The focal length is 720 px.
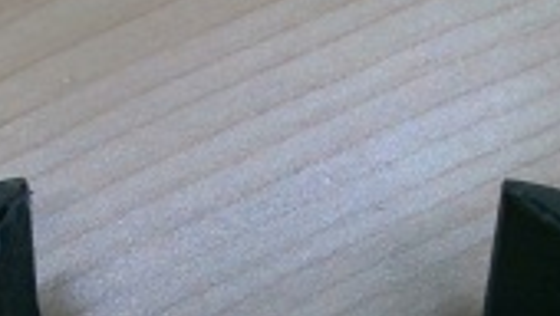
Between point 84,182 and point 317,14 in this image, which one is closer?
point 84,182

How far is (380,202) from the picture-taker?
0.119m

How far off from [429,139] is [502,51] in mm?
26

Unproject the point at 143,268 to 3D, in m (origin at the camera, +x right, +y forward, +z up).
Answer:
(-0.021, 0.108, -0.017)

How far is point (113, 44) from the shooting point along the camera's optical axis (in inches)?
5.16

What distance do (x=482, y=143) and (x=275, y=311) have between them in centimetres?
4.8

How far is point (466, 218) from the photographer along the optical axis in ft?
0.390

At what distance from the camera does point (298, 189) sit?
11.9 centimetres

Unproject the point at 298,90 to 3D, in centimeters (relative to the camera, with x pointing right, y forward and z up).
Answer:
(0.3, 12.9, 1.2)

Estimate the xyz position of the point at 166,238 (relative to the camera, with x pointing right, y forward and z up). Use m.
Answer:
(-0.018, 0.111, -0.013)

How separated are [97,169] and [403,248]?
0.168ft

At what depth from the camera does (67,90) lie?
0.125 meters

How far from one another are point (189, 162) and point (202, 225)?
0.012 m

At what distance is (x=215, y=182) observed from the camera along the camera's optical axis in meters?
0.118

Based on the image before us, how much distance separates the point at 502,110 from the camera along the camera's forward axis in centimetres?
13.1

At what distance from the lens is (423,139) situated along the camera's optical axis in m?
0.126

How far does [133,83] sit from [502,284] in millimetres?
70

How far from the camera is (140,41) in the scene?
132mm

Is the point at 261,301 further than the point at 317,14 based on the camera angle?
No

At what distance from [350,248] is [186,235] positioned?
2.6 cm
